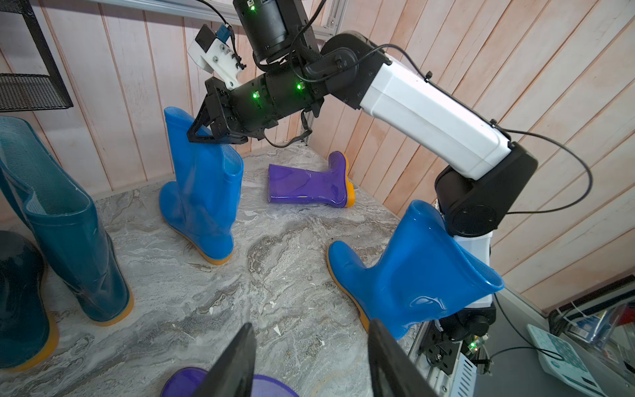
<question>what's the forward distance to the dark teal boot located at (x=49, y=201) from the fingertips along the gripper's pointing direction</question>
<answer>12.0cm</answer>
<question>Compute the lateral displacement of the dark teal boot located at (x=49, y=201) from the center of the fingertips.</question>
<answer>left by 24.1cm</answer>
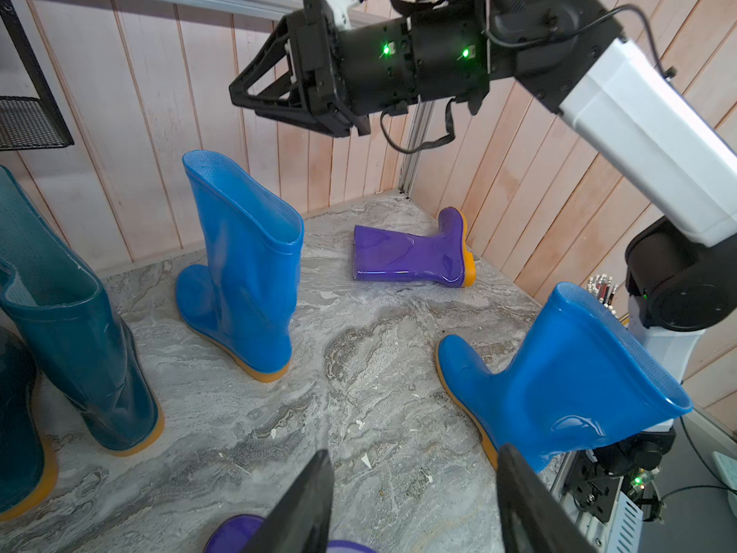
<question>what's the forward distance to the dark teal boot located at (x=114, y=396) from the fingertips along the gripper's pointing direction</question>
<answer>14.2cm</answer>
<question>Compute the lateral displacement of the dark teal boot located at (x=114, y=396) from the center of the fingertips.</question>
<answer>left by 26.9cm</answer>
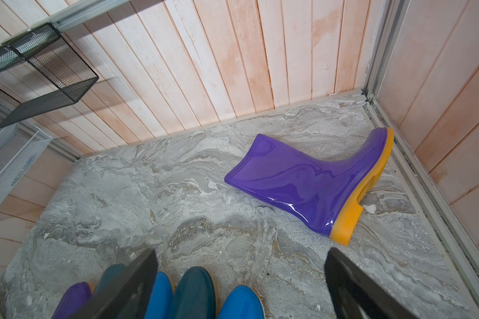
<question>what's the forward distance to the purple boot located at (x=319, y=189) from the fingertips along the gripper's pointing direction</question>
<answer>21.8cm</answer>
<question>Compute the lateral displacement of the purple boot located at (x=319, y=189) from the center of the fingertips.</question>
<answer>right by 14.5cm</answer>
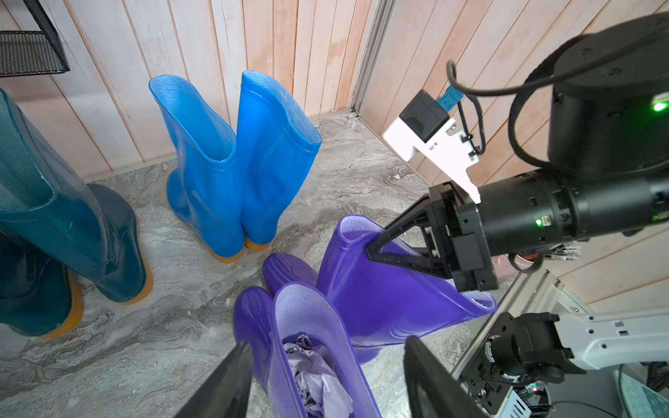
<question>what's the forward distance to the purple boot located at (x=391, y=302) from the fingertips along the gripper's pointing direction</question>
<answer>12.7cm</answer>
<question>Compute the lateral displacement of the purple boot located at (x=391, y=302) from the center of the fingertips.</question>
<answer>right by 6.9cm</answer>
